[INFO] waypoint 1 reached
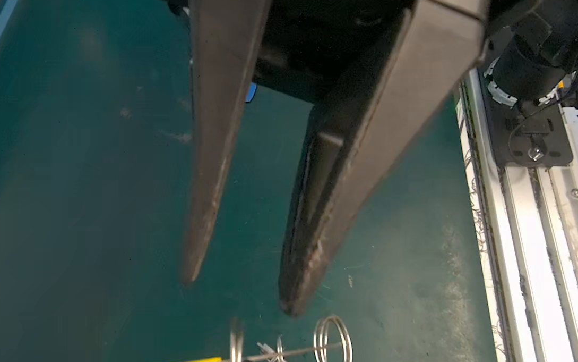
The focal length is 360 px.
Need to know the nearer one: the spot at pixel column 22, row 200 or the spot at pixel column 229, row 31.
the spot at pixel column 229, row 31
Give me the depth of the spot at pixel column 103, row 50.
50.9cm
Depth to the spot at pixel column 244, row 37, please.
8.0cm
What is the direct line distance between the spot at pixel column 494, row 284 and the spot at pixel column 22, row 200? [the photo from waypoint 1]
54.4cm
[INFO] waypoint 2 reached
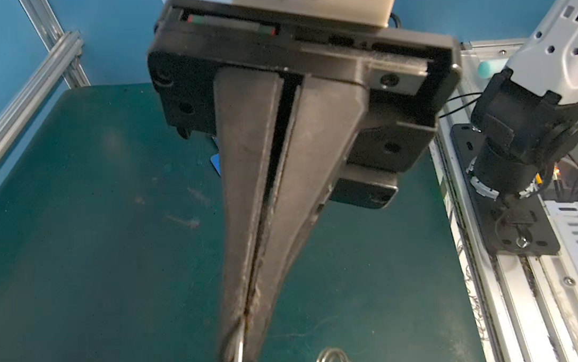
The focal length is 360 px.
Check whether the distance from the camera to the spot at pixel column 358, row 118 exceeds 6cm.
yes
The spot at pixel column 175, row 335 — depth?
39.5cm
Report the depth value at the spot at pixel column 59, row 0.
58.6cm
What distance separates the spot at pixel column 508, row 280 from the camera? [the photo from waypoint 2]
43.5cm
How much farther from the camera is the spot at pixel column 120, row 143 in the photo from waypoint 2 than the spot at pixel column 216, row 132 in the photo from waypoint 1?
50.2cm
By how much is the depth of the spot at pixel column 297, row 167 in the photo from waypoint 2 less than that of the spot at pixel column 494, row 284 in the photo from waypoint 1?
28.1cm
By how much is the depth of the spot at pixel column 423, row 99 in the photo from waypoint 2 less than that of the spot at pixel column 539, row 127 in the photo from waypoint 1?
30.2cm
